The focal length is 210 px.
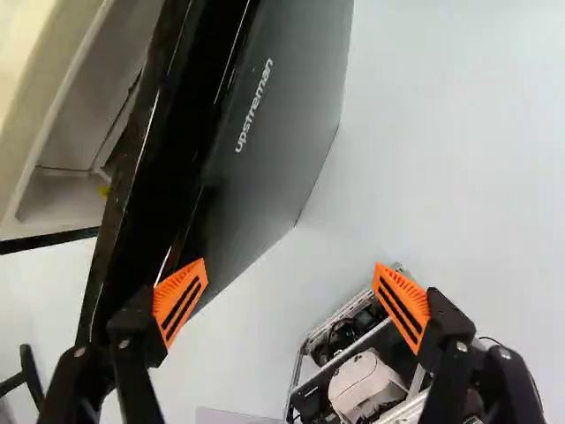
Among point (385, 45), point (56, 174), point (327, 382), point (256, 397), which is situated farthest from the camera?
point (256, 397)

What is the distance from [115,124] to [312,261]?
0.77 metres

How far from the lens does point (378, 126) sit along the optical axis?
805 mm

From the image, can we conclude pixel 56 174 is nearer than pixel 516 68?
Yes

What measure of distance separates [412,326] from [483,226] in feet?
2.98

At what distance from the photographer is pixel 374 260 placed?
852 mm

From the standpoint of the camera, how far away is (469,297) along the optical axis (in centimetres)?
79.7

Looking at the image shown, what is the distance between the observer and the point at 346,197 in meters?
0.85

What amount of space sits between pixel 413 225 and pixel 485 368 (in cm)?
81.5

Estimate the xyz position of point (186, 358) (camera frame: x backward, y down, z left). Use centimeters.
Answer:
(-108.1, 70.8, 53.9)

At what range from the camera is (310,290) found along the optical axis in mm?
919

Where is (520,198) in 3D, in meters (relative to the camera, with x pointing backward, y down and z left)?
(-0.738, -0.082, -0.823)

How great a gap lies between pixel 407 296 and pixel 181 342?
1.27m

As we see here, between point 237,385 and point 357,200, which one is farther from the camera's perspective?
point 237,385

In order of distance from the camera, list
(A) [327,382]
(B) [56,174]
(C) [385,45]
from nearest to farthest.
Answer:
(B) [56,174] < (A) [327,382] < (C) [385,45]

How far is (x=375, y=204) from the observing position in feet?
2.74

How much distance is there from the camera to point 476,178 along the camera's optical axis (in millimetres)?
759

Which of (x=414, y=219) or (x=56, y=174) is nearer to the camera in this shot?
(x=56, y=174)

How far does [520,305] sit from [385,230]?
56.2 centimetres

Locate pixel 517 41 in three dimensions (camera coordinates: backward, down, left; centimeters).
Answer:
(-68.3, -62.5, -78.6)

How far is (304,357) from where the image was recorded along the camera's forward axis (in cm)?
89.1

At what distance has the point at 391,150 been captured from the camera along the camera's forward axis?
0.81 metres

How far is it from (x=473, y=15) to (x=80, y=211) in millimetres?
1227
